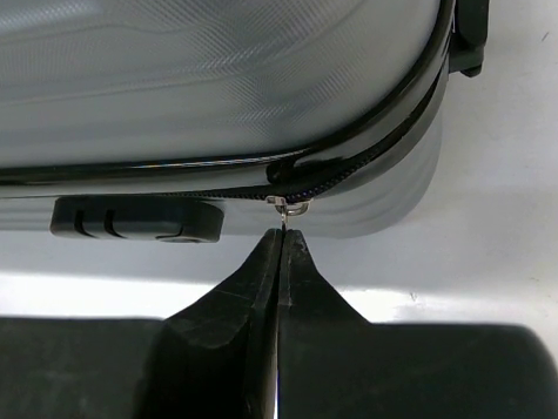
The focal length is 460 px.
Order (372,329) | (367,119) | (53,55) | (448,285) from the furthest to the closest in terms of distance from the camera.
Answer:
(448,285), (367,119), (53,55), (372,329)

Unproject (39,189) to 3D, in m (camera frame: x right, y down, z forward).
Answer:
(-0.092, -0.008, 0.180)

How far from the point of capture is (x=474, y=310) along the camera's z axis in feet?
0.711

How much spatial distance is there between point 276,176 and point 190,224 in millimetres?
54

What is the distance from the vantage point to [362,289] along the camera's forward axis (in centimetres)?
24.0

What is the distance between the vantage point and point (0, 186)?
0.185 metres

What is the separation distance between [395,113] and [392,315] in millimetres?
133

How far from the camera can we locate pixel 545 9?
9.74 inches

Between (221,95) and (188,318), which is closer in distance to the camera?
(188,318)

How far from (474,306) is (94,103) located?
18.6cm

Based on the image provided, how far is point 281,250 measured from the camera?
0.123 meters

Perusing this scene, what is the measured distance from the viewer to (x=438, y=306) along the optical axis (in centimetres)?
22.3

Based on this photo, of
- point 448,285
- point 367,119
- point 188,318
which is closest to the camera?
point 188,318

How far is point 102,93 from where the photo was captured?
11.7 centimetres

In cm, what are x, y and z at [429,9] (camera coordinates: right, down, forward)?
(4.0, -5.4, 11.9)

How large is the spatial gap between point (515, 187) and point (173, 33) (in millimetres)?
196

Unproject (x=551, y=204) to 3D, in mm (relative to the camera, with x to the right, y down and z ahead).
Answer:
(132, -2, 217)

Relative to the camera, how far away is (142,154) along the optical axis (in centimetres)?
14.9

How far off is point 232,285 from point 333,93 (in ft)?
0.171

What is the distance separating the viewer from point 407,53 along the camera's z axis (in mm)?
119

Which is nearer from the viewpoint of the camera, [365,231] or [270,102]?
[270,102]

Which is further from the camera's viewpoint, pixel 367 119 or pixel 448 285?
pixel 448 285

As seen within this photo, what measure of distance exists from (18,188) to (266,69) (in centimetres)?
13.0
